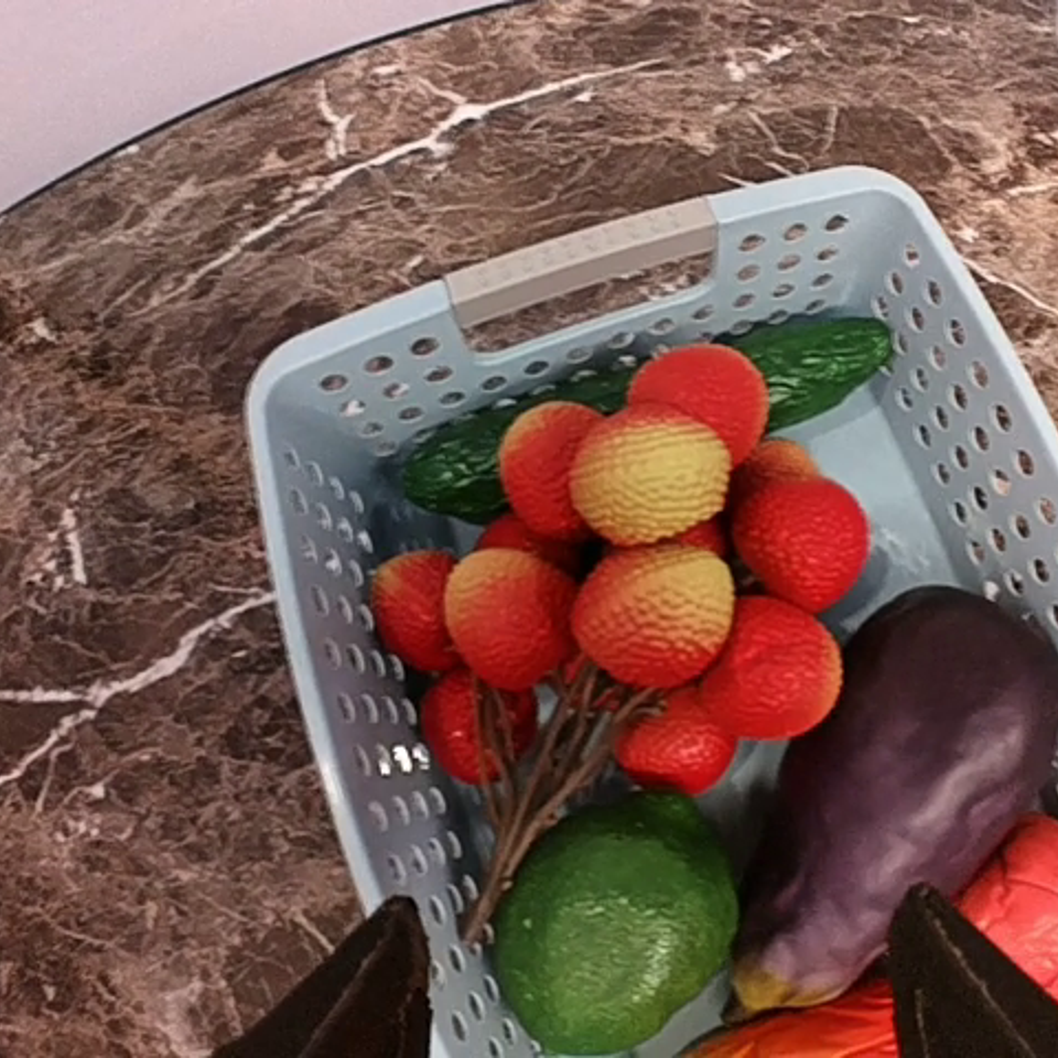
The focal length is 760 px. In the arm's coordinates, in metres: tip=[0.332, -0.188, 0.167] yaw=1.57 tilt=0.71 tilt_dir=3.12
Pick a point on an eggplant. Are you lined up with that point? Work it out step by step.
Eggplant: pixel (907, 772)
Going straight down, the gripper lands at: (653, 848)
Gap right in the image ≈ 0.065 m
Gap up in the image ≈ 0.018 m
Image right, in the arm's axes = (cos(yaw), sin(yaw)) = (cos(1.57), sin(1.57)) = (0.001, 1.000)
Image up, in the arm's axes = (-sin(yaw), cos(yaw)) = (-1.000, 0.001)
Move = gap right × image right + gap up × image up = 0.065 × (0.001, 1.000) + 0.018 × (-1.000, 0.001) = (-0.018, 0.065) m
Target = tip + move = (0.332, -0.188) + (-0.018, 0.065) = (0.314, -0.123) m
Length of the move = √((-0.018)² + 0.065²) = 0.067 m
Lined up (within 0.02 m)? 0.067 ≥ 0.02, so no
